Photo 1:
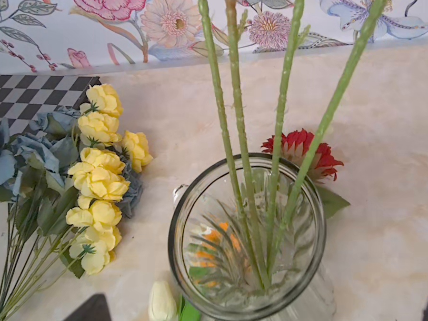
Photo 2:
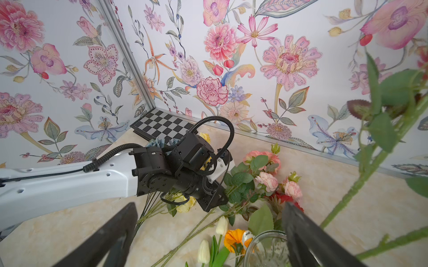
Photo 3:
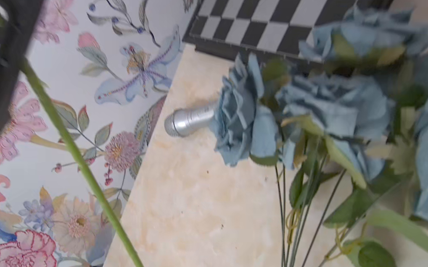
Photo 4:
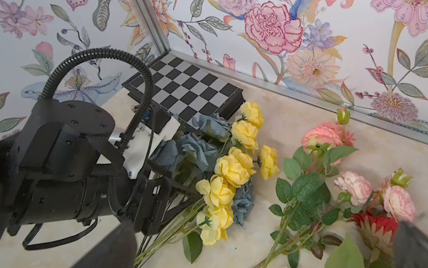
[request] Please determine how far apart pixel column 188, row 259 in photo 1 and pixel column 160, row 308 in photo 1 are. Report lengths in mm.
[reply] Straight line: 204 mm.
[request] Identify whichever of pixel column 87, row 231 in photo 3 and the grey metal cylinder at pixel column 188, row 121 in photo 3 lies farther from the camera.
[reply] Pixel column 87, row 231 in photo 3, by depth.
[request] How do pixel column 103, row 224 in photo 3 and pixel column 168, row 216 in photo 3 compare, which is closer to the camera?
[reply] That's pixel column 168, row 216 in photo 3.
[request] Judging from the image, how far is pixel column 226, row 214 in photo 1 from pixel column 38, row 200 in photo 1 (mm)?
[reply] Around 353 mm, point to point.
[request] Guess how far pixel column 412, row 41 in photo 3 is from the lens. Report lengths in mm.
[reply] It's about 254 mm away.
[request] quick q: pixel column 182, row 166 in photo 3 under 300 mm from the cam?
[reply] No.
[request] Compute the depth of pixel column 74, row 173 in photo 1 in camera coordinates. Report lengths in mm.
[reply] It's 463 mm away.
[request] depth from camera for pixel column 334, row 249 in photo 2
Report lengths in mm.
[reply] Roughly 61 mm from the viewpoint.
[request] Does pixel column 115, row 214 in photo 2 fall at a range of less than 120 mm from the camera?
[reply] Yes.
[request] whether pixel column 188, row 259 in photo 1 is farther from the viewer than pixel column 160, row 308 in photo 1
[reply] No.
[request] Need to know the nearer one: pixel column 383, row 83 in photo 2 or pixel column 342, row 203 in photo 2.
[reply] I'd say pixel column 383, row 83 in photo 2.
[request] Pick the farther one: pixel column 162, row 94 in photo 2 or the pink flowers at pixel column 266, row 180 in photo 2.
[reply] That would be pixel column 162, row 94 in photo 2.
